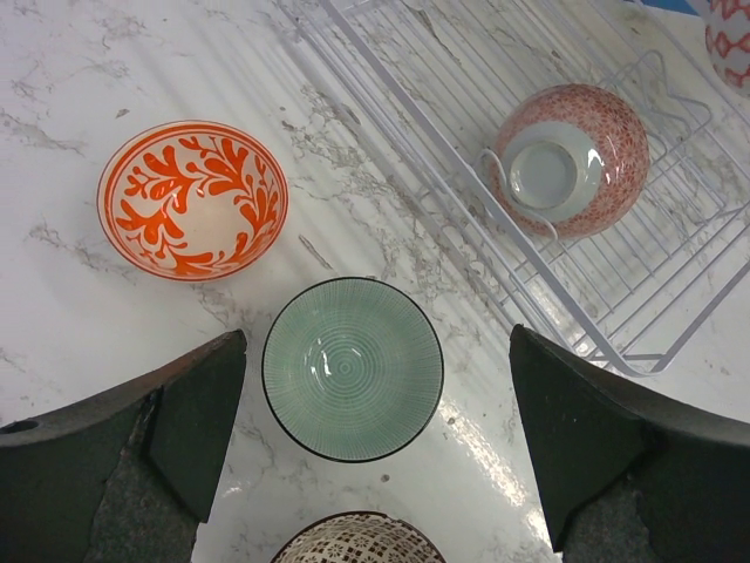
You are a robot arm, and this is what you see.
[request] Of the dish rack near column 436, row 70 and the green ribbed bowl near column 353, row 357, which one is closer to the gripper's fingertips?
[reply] the green ribbed bowl
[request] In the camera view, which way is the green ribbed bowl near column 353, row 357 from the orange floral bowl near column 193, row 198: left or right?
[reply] right
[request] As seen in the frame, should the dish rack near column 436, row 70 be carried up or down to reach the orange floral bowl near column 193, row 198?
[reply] down
